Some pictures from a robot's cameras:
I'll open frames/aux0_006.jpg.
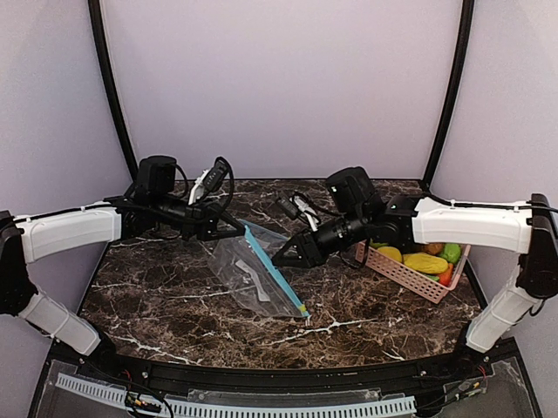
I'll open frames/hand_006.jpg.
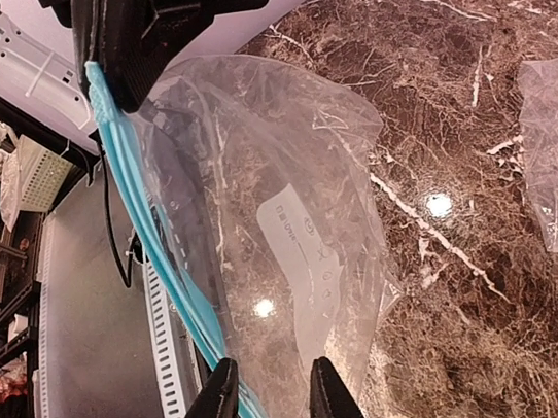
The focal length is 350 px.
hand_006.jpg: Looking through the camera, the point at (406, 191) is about 307 millimeters away.
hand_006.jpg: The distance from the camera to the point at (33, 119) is 576 millimeters.
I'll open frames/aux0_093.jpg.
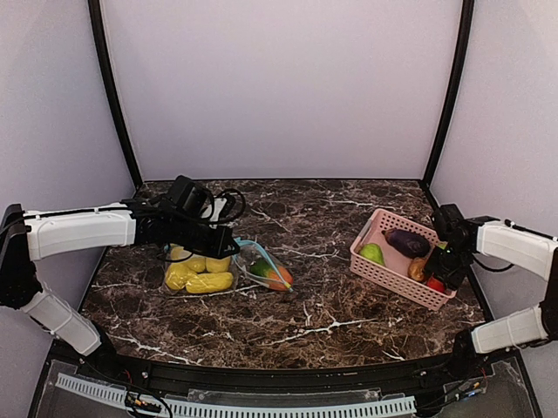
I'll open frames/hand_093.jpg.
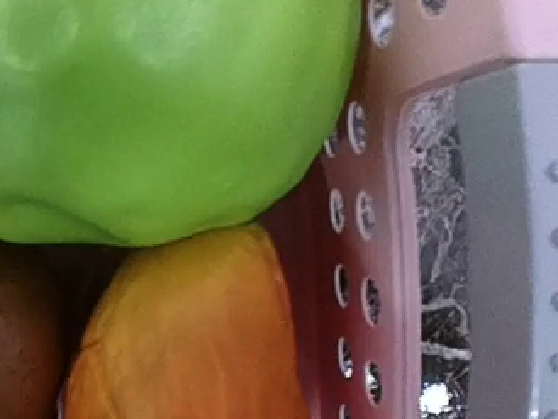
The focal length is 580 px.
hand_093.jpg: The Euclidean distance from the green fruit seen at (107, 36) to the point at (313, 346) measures 91 millimeters.
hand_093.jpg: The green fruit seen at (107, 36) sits 59 millimeters from the camera.
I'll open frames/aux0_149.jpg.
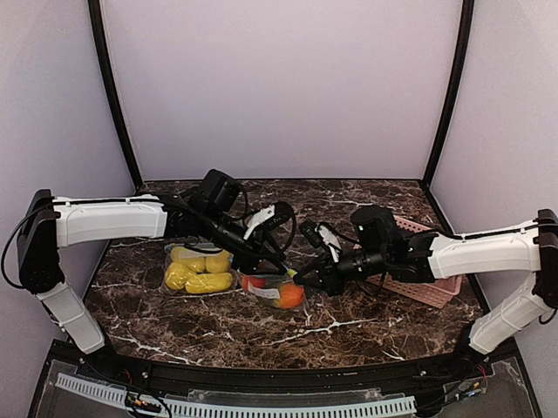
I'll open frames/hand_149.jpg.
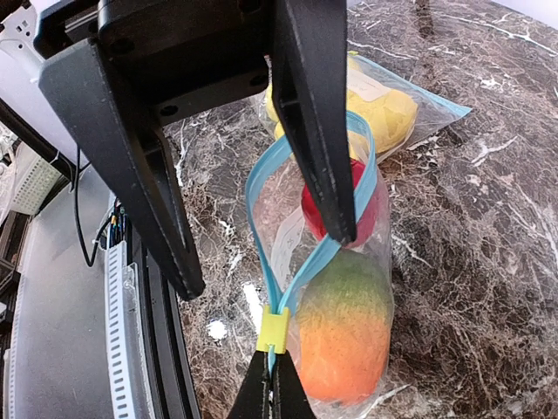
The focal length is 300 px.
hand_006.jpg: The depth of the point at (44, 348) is 551 millimeters.
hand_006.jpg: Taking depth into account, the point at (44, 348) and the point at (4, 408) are 346 millimeters apart.
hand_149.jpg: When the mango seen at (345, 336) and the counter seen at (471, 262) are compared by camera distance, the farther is the counter.
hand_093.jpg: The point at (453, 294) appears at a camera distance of 140 millimeters.
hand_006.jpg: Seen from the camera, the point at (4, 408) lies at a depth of 613 millimeters.
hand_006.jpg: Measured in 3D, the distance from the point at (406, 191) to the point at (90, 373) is 503 millimeters.
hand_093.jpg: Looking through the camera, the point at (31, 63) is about 57 millimeters away.
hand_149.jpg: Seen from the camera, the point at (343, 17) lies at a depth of 67 millimeters.
